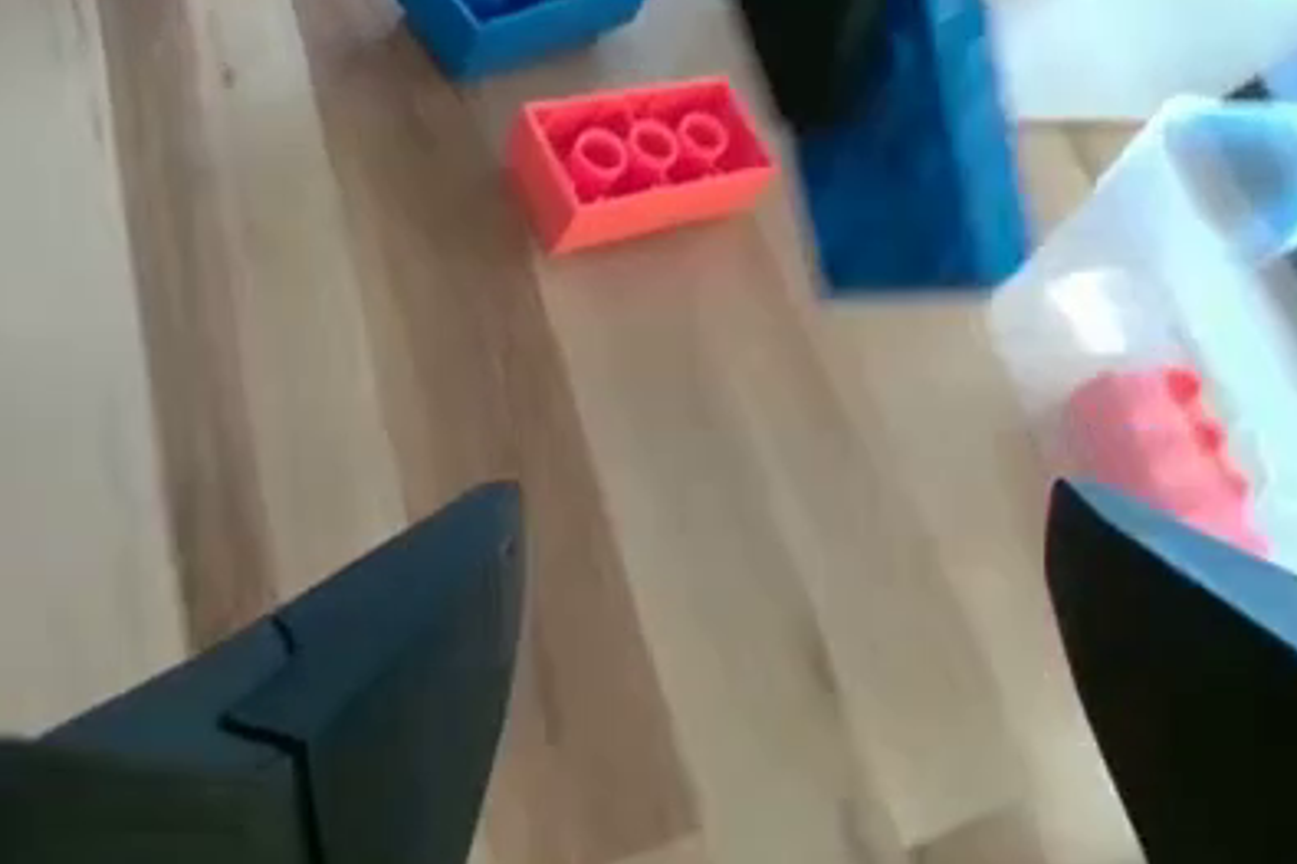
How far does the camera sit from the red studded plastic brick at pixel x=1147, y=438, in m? 0.283 m
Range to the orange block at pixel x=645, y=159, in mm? 266 mm
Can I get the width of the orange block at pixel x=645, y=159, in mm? 37 mm
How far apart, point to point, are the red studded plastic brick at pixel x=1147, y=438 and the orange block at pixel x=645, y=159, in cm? 15.2 cm
